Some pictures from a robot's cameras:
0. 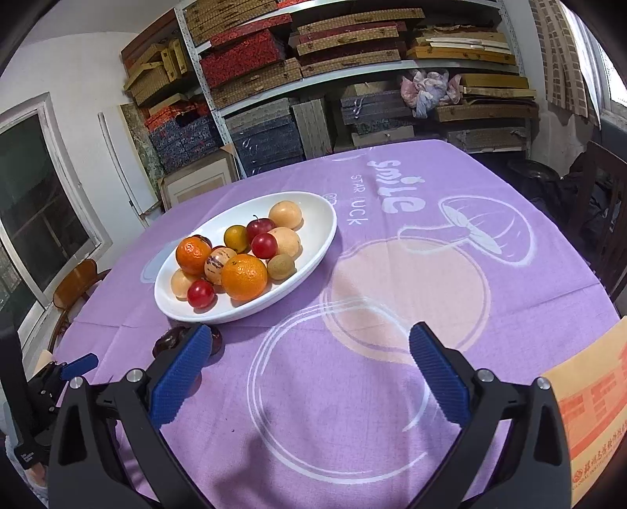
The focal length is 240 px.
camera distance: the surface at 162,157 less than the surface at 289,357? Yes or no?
no
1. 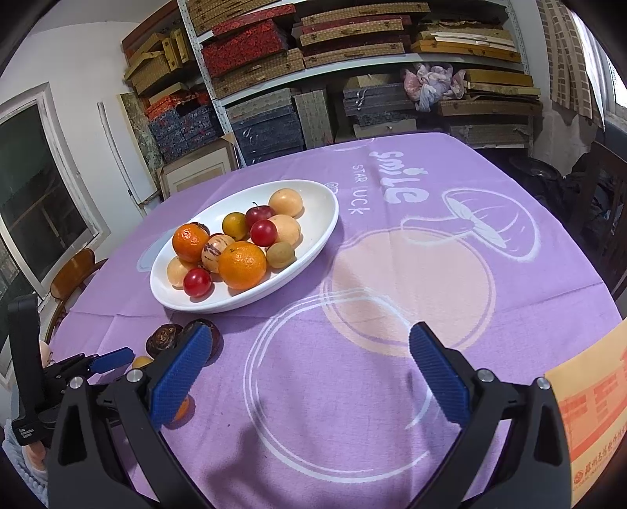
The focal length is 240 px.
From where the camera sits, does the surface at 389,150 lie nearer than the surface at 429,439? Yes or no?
no
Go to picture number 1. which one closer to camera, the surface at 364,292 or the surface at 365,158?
the surface at 364,292
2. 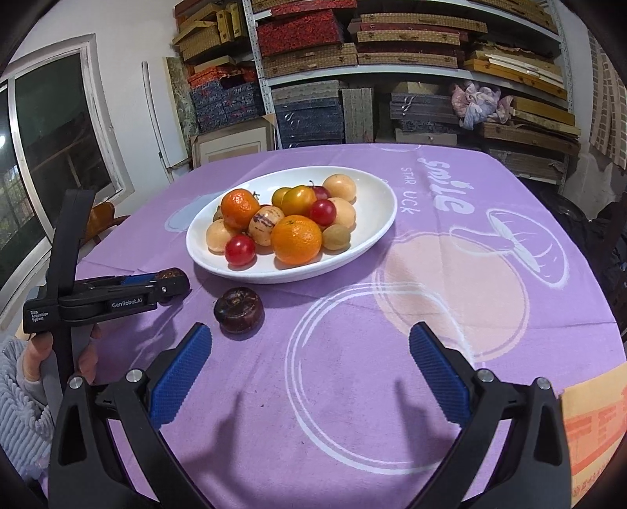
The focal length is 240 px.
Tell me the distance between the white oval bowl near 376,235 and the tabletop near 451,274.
8.4 centimetres
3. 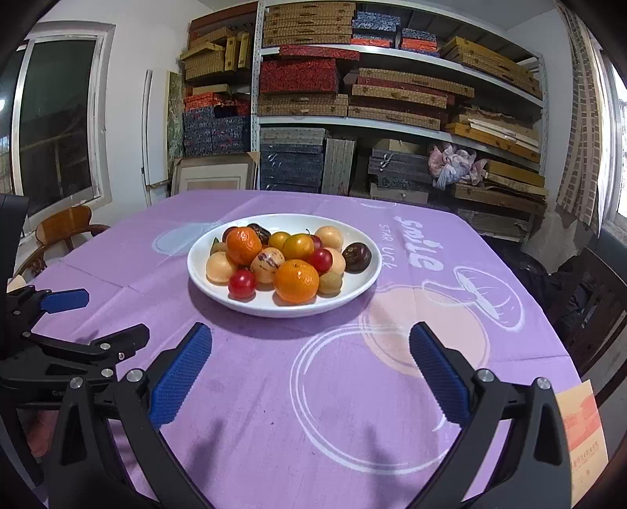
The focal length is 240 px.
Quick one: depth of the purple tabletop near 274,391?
17.1 centimetres
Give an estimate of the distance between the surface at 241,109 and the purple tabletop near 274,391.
172.3 centimetres
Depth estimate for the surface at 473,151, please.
108.8 centimetres
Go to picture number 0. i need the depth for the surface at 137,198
128.3 centimetres
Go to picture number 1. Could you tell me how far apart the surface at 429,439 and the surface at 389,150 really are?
52.6 centimetres
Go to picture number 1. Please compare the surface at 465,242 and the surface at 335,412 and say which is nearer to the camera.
the surface at 335,412
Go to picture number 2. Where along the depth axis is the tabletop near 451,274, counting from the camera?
20.1 centimetres
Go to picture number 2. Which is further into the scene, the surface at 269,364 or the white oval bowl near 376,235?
the white oval bowl near 376,235
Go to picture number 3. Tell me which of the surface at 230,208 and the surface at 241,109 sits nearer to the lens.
the surface at 230,208
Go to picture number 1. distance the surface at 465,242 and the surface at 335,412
20.3 centimetres
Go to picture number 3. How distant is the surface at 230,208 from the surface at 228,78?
143.8 centimetres
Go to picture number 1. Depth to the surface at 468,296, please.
16.7 centimetres
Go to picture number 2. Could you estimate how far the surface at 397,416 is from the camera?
11.9 centimetres
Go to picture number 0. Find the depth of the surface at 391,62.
87.9 centimetres
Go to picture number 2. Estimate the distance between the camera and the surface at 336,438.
11.5 centimetres
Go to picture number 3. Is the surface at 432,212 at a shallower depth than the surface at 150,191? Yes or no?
yes
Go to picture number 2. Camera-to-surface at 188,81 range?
121.8 centimetres
